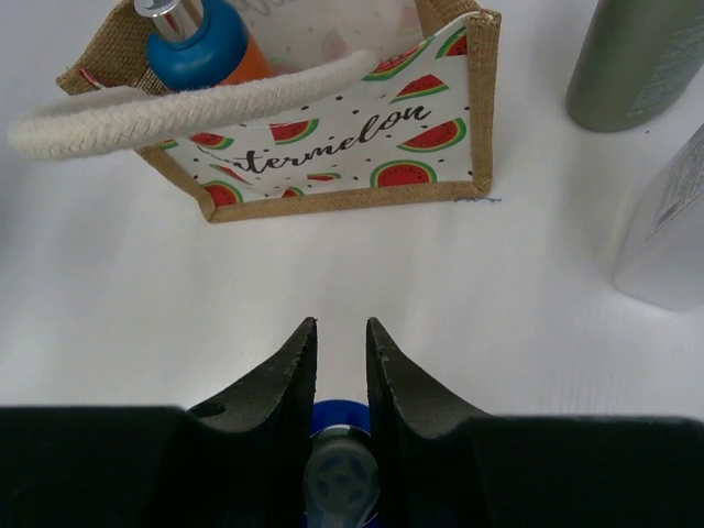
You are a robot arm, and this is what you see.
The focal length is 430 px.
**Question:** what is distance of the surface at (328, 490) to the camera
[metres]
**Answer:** approx. 0.101m

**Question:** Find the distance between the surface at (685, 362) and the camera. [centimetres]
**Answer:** approx. 24.4cm

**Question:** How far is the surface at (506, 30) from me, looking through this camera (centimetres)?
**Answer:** approx. 33.9cm

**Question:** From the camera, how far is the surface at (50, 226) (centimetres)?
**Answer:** approx. 39.1cm

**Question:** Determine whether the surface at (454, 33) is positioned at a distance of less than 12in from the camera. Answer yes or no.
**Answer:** yes

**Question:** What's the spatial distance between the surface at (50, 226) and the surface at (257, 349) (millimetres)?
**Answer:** approx. 246mm

